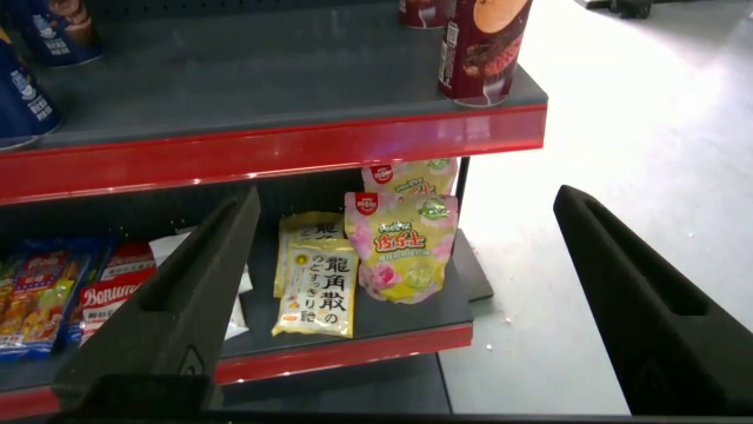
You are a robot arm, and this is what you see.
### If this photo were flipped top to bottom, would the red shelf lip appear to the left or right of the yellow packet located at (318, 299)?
left

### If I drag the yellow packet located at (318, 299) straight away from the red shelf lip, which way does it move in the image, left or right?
right

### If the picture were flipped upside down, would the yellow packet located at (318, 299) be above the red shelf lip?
yes

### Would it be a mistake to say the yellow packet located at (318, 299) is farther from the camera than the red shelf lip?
no

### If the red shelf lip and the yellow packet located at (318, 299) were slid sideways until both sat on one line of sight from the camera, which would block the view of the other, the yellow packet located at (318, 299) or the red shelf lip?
the red shelf lip

